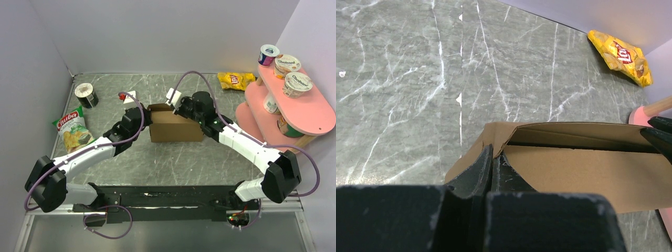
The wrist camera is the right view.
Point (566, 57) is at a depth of 54.2 centimetres.
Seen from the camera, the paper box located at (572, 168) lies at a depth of 18.3 centimetres.
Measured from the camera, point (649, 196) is 21.9 centimetres away.
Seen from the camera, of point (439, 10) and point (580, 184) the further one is point (439, 10).
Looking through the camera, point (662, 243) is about 46.4 centimetres away.
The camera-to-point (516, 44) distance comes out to 48.0 centimetres.
